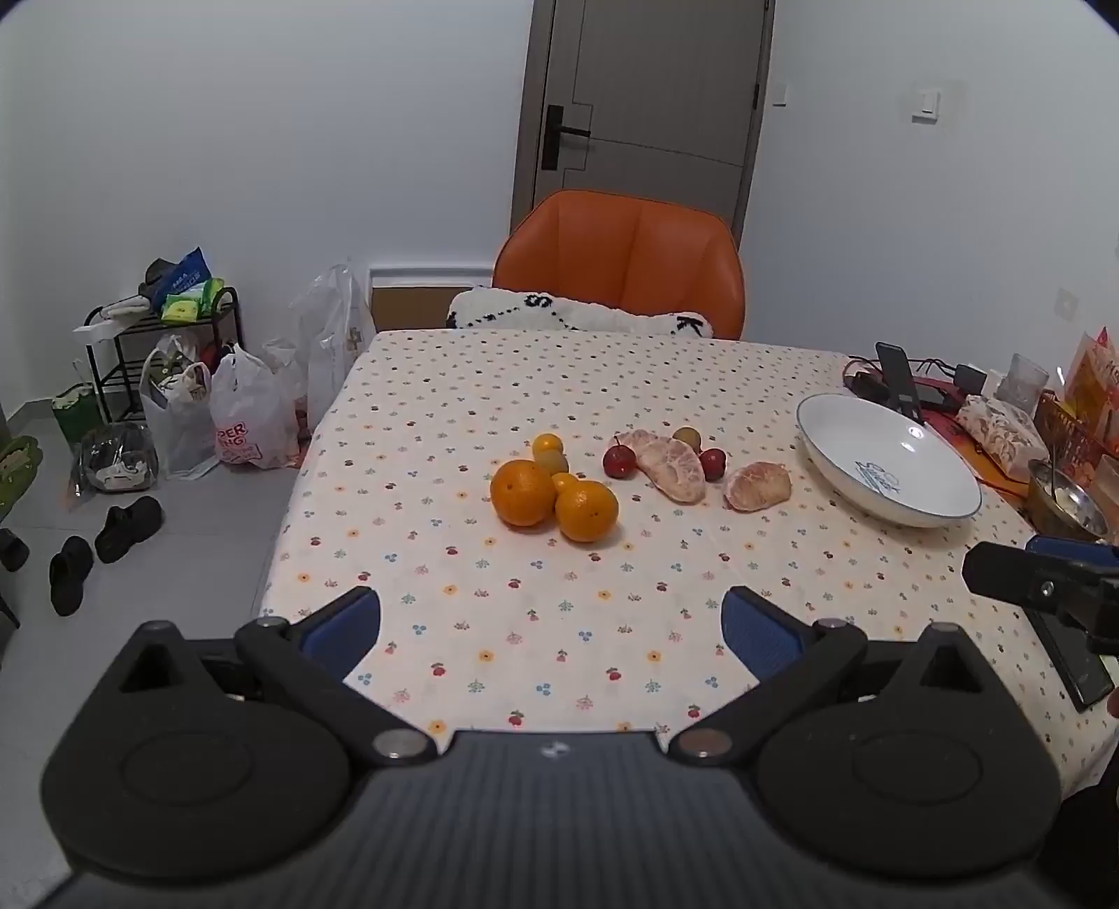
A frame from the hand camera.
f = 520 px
The smooth round orange @ (522,494) and the white plate differ in depth, and the closer of them is the smooth round orange.
In reality, the smooth round orange @ (522,494) is 1.6 inches wide.
The straight-line distance between the white plate @ (883,462) and the smooth round orange @ (522,494) is 14.8 inches.
The image puts the rack @ (126,373) at a depth of 61.0 inches.
